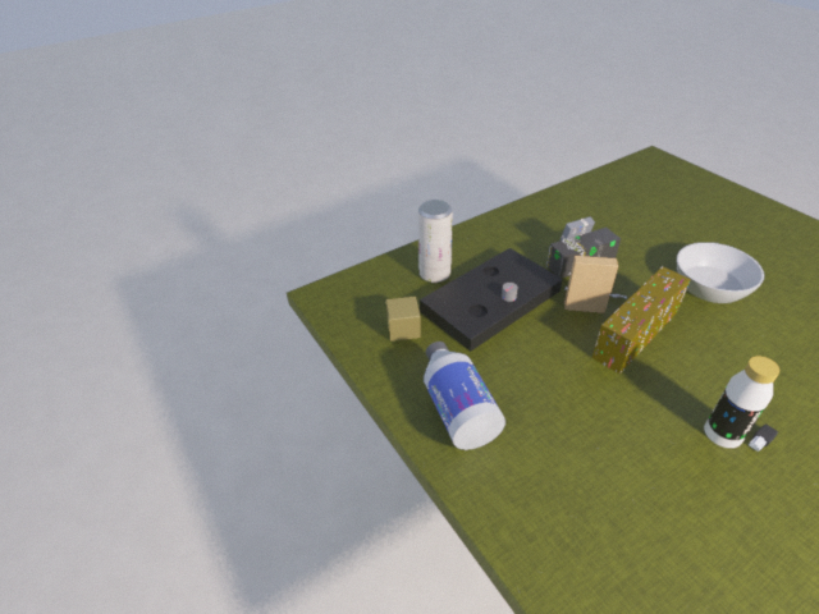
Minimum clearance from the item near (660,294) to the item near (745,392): 12.0 cm
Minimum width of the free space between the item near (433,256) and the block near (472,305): 2.9 cm
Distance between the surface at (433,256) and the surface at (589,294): 24.9 cm
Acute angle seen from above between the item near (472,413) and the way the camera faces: 18 deg
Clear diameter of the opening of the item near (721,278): 12.2 cm
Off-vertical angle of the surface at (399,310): 90 deg
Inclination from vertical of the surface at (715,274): 88 deg
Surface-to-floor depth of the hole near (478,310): 0.7 cm
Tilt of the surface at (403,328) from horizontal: 90 deg
